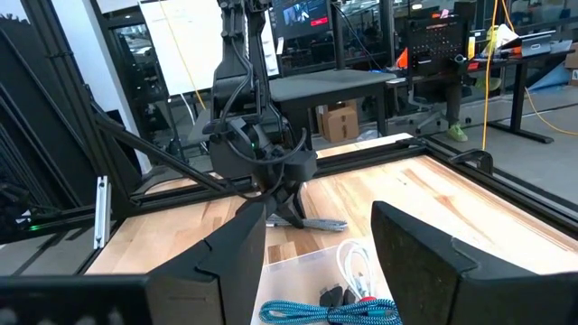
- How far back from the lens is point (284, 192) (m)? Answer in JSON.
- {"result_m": 0.45}
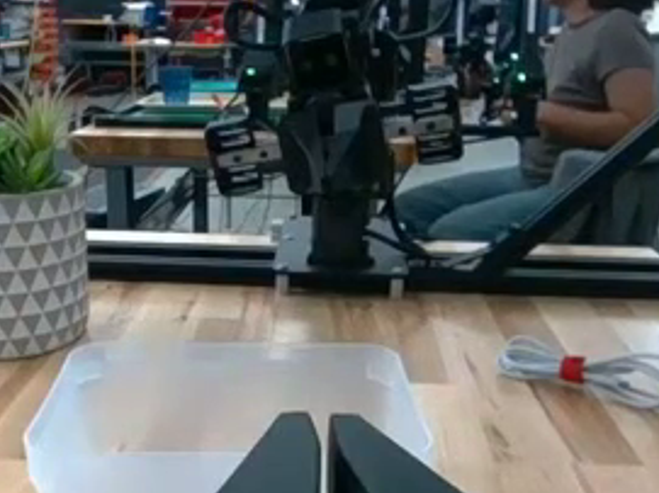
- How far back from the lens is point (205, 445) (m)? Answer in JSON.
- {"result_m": 0.49}
